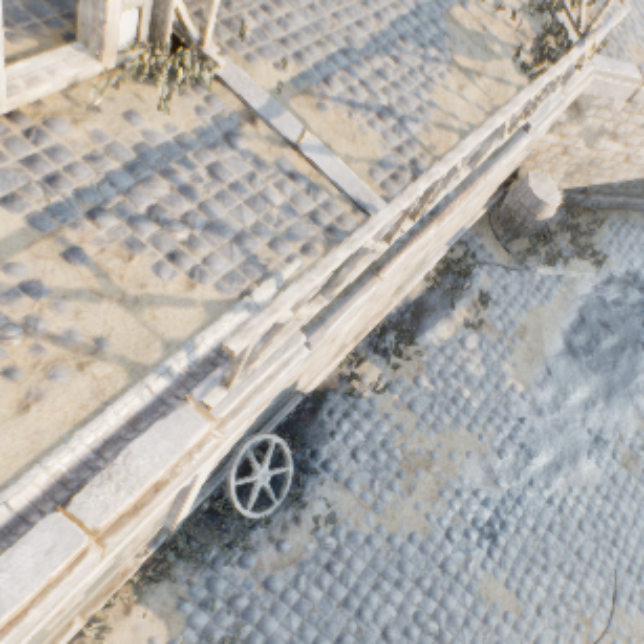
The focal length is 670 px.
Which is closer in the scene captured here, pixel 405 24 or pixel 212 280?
pixel 212 280

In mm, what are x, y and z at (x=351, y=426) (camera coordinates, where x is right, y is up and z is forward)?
(497, -1721, 10771)

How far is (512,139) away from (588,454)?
5.88 metres

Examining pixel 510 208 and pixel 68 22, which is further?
pixel 510 208

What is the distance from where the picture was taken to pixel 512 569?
1023cm

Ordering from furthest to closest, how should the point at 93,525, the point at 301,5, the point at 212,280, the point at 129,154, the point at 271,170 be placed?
1. the point at 301,5
2. the point at 271,170
3. the point at 129,154
4. the point at 212,280
5. the point at 93,525

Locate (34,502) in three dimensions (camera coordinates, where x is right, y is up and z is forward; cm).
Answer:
(-221, -145, 548)

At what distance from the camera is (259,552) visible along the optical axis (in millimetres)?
9102

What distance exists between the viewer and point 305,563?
9219mm

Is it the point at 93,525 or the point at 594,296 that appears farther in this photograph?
the point at 594,296

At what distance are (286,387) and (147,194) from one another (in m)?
2.67

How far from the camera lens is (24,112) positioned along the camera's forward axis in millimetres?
7661

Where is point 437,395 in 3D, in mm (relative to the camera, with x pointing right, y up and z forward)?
(2068, -1324, 11747)

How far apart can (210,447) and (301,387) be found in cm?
392

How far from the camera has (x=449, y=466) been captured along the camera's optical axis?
11.0 metres

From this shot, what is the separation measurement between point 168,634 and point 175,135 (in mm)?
5836

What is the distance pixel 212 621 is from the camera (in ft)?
27.5

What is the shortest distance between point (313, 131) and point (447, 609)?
22.7ft

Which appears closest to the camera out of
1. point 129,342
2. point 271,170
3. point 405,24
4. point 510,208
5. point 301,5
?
point 129,342

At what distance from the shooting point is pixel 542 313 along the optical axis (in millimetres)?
13948

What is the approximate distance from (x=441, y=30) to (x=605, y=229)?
24.1 ft

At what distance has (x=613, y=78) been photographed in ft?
43.3

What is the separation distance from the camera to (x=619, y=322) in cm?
1477
